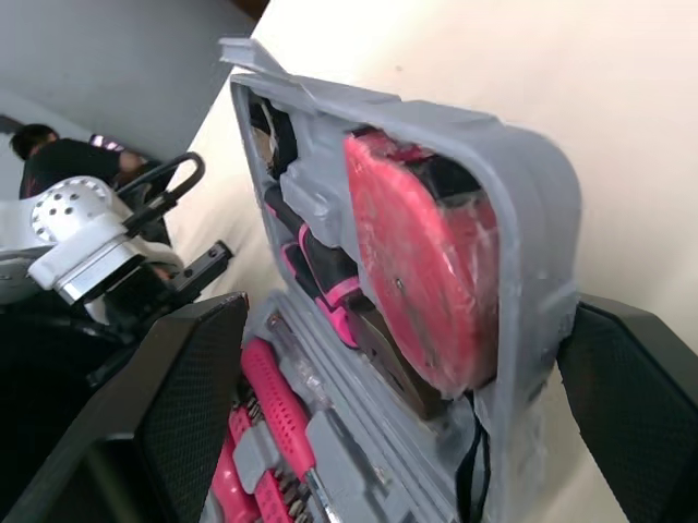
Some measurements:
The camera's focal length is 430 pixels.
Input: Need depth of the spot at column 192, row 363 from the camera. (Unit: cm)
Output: 7.0
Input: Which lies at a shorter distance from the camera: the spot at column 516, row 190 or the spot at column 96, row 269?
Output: spot at column 516, row 190
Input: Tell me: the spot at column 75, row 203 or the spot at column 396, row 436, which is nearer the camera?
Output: spot at column 396, row 436
